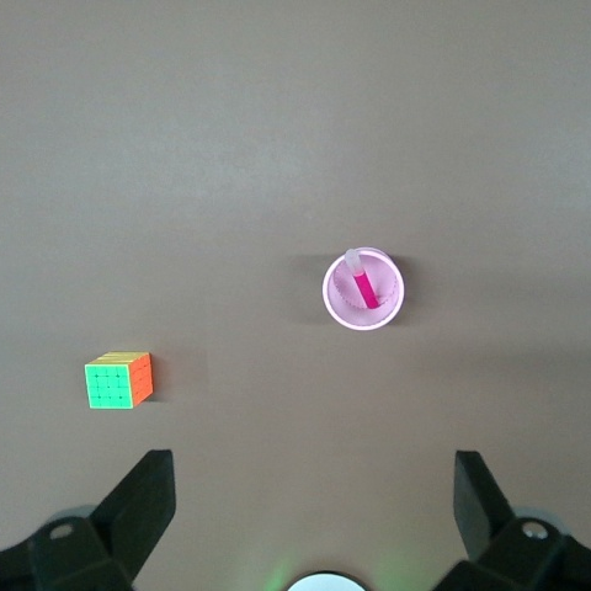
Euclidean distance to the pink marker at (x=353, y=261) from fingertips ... 364 millimeters
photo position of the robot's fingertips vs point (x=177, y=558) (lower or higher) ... higher
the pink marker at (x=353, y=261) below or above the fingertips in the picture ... above
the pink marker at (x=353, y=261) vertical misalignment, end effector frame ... up by 73 millimeters
